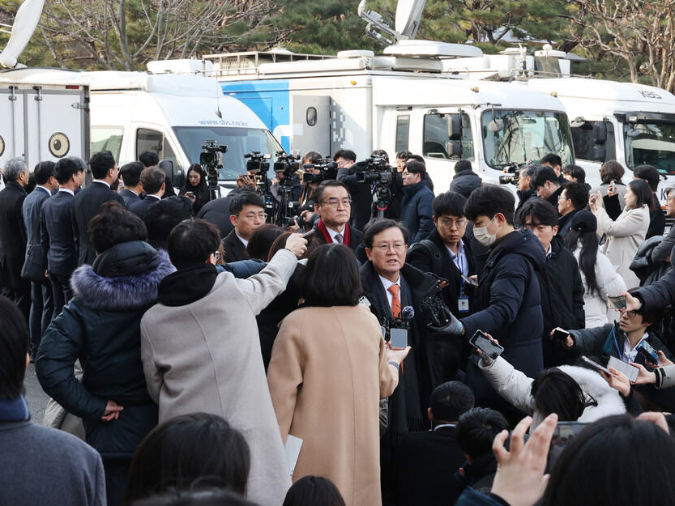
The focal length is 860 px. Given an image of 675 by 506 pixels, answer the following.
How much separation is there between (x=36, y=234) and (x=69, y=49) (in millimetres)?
20787

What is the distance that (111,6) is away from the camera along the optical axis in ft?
77.7

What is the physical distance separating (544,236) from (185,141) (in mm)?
7453

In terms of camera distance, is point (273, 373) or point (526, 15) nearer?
point (273, 373)

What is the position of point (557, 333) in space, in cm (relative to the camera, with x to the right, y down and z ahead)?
(120, 44, 469)

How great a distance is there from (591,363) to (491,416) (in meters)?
0.55

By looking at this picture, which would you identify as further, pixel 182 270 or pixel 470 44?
pixel 470 44

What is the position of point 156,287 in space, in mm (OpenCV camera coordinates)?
(-733, 141, 3475)

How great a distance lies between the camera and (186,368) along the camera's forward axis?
3286 mm

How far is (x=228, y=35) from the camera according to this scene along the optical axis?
2520cm

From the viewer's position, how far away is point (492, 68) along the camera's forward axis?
1629cm

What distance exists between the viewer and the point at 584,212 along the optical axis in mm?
6317

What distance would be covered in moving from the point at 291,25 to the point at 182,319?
22699mm

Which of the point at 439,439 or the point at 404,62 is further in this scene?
the point at 404,62

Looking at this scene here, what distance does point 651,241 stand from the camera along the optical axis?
6545mm

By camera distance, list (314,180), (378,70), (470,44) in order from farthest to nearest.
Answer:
(470,44) → (378,70) → (314,180)

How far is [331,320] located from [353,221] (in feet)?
15.7

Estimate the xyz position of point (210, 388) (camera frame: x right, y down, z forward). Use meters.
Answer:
(-0.49, 0.52, 3.29)

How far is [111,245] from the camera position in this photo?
11.9ft

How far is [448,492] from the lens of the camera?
3.71 meters

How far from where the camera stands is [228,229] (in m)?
6.81

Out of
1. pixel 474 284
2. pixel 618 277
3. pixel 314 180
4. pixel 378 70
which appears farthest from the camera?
pixel 378 70

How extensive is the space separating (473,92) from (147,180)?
22.5 ft
